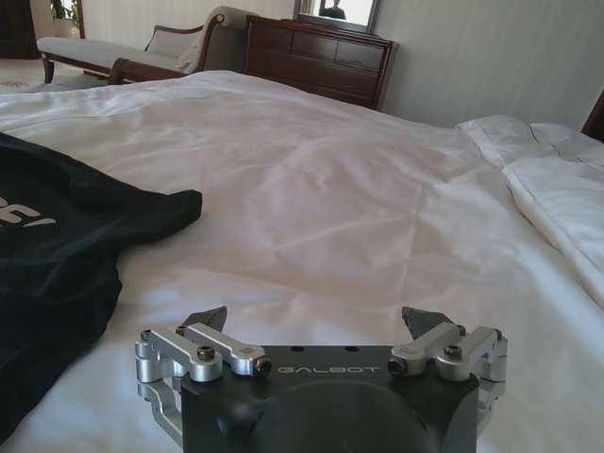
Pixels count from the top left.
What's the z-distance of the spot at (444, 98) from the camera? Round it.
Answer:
approx. 3.09 m
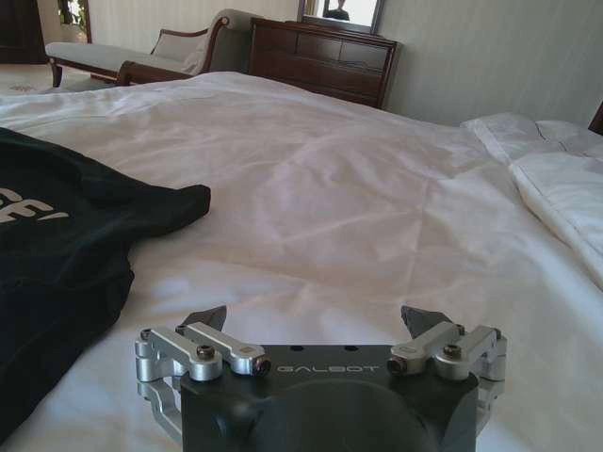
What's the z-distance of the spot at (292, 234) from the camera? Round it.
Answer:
approx. 0.47 m
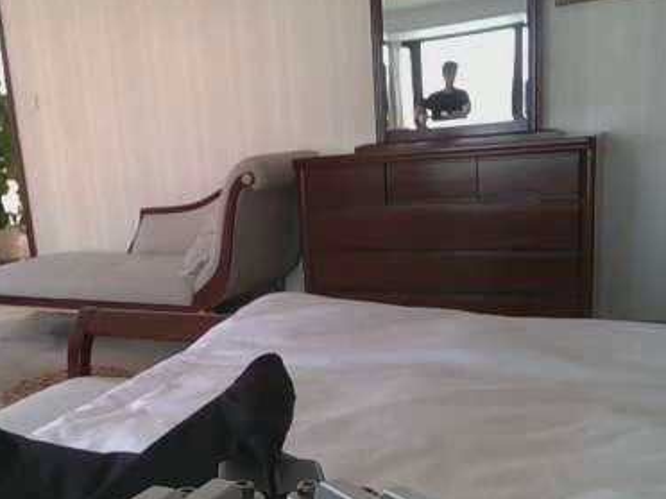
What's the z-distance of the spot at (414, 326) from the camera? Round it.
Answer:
approx. 1.22 m
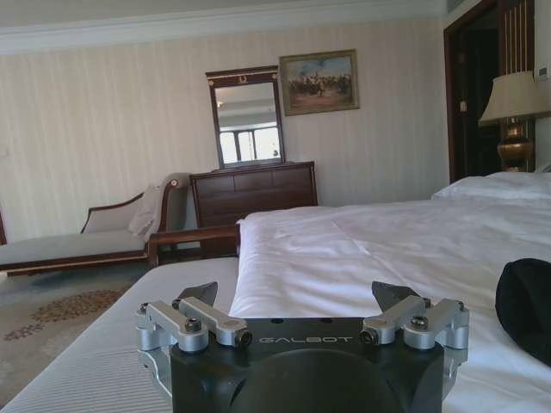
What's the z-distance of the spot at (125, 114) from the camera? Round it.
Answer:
approx. 3.50 m
